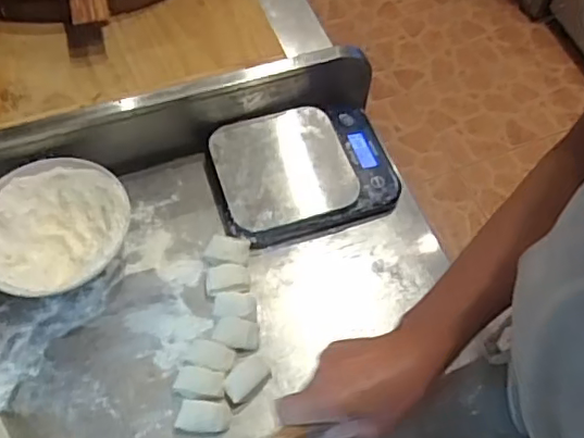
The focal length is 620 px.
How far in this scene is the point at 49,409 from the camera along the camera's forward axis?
581 mm

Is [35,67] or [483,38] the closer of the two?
[35,67]

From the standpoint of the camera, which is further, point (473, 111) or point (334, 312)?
point (473, 111)

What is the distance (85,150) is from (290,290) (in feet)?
0.881

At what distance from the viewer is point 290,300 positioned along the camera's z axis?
641 millimetres

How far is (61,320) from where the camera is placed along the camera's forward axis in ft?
2.035

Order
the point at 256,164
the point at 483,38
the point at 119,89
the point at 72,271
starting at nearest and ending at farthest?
the point at 72,271, the point at 256,164, the point at 119,89, the point at 483,38

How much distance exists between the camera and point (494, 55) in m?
1.742

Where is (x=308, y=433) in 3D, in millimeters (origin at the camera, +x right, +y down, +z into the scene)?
(13, 164, 491)

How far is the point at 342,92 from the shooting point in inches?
28.93

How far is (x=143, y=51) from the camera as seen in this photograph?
2.654 feet

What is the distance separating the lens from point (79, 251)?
63.2cm

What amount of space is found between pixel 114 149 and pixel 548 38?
1475 mm

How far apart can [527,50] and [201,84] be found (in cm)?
136.6

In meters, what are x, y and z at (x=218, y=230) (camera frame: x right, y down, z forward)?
(-0.079, 0.012, 0.673)

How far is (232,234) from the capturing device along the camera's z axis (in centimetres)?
66.0

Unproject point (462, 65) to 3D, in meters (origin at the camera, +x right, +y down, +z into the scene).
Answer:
(0.483, -0.434, 1.729)

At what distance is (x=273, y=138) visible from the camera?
0.697 meters

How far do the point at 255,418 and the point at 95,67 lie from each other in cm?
48.1

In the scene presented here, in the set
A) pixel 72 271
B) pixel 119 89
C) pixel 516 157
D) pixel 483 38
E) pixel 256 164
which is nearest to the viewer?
pixel 72 271

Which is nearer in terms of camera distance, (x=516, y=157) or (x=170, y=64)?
(x=170, y=64)

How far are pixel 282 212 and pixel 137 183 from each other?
0.176 m

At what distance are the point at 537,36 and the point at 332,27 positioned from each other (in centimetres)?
59.3
